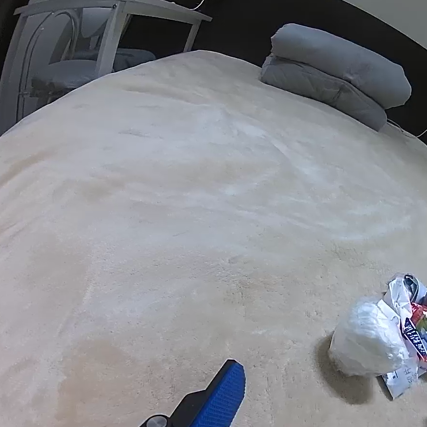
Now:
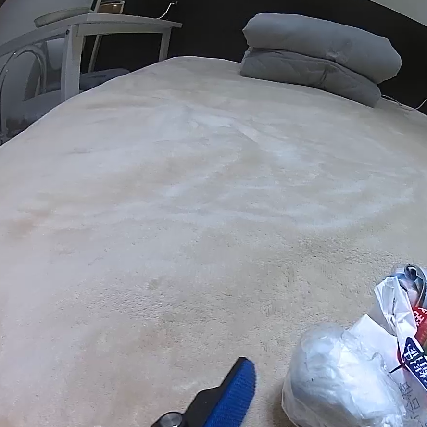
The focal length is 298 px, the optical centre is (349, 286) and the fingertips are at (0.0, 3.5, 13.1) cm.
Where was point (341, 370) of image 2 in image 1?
[379, 320]
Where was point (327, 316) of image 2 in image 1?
[349, 300]
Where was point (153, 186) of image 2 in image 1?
[214, 183]
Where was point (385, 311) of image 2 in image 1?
[393, 299]
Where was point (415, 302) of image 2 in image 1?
[410, 298]
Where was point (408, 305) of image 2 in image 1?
[408, 298]
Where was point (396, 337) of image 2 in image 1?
[399, 316]
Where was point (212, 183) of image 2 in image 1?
[262, 190]
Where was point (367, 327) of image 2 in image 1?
[381, 308]
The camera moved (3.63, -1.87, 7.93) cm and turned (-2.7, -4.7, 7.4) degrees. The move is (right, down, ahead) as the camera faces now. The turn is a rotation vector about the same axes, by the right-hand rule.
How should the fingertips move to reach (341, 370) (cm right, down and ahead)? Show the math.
Same point in image 1: (379, 320)
Lens distortion: small
Without the rotation = (379, 320) rotated by (2.7, 4.7, -7.4) degrees = (407, 300)
Disparity in y = 300 - 370 = -70 px
Pixels from centre = 300 - 286 = 14 px
Depth = (focal length · move down - pixels from centre · move ahead) / disparity = (298 · (-1.87) - 14 · 7.93) / (-70) = (-557.26 - 111.02) / (-70) = -668.28 / (-70) = 9.5 cm
Right of the camera = (x - centre x) · depth / focal length = (341 - 349) · 9.5 / 298 = -0.3 cm
Down from the camera = (y - centre y) · depth / focal length = (370 - 286) · 9.5 / 298 = 2.7 cm
Offset = (right, down, depth) - fingertips = (-0.3, 2.7, 9.5) - (0.0, 3.5, 13.1) = (-0.3, -0.8, -3.6) cm
Between the fingers? maybe
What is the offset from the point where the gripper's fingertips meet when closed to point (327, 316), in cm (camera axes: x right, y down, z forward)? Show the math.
Same point in image 1: (349, 300)
Lens distortion: small
Without the rotation = (349, 300) rotated by (2.7, 4.7, -7.4) degrees = (374, 284)
Disparity in x = 374 - 327 = 47 px
Pixels from centre = 374 - 349 = 25 px
Depth = (focal length · move right - pixels from centre · move ahead) / disparity = (298 · 3.63 - 25 · 7.93) / 47 = (1081.74 - 198.25) / 47 = 883.49 / 47 = 18.8 cm
Right of the camera = (x - centre x) · depth / focal length = (327 - 349) · 18.8 / 298 = -1.4 cm
Down from the camera = (y - centre y) · depth / focal length = (316 - 286) · 18.8 / 298 = 1.9 cm
Offset = (right, down, depth) - fingertips = (-1.4, 1.9, 18.8) - (0.0, 3.5, 13.1) = (-1.4, -1.6, 5.7) cm
Between the fingers? no
